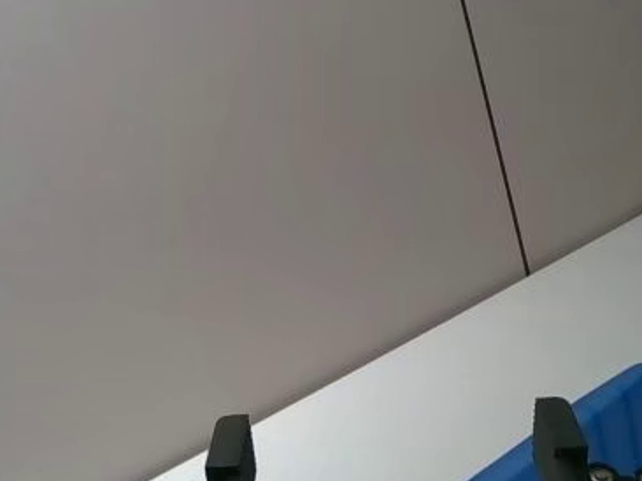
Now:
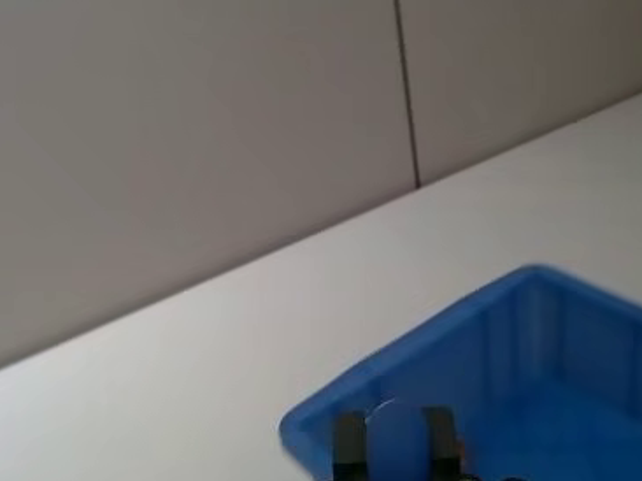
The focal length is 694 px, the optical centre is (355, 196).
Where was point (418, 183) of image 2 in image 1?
[527, 268]
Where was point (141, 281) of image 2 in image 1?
[263, 390]
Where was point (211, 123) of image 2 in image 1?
[317, 235]
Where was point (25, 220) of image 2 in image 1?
[155, 342]
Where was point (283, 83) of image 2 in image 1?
[382, 189]
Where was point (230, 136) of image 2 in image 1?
[336, 244]
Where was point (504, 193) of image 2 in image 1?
[617, 275]
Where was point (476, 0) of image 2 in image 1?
[566, 84]
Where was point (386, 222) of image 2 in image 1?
[497, 313]
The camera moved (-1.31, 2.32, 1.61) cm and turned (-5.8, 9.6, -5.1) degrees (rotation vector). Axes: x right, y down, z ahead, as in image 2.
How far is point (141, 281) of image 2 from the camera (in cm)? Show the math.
Same point in image 1: (263, 390)
Lens distortion: small
With the camera's turn undone = (263, 390) rotated by (5.8, -9.6, 5.1) degrees = (130, 308)
Parallax in y = 308 - 281 = 27 px
Pixels from centre = 308 - 196 = 112 px
Depth = (focal length * move down - pixels from centre * move ahead) / parallax = (694 * 2.32 - 112 * 1.61) / 27 = (1610.08 - 180.32) / 27 = 1429.76 / 27 = 53.0 cm
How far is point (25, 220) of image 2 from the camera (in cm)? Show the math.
Same point in image 1: (155, 342)
Lens distortion: small
With the camera's turn undone = (155, 342) rotated by (5.8, -9.6, 5.1) degrees = (16, 253)
Parallax in y = 253 - 220 = 33 px
Pixels from centre = 253 - 196 = 57 px
Depth = (focal length * move down - pixels from centre * move ahead) / parallax = (694 * 2.32 - 57 * 1.61) / 33 = (1610.08 - 91.77) / 33 = 1518.31 / 33 = 46.0 cm
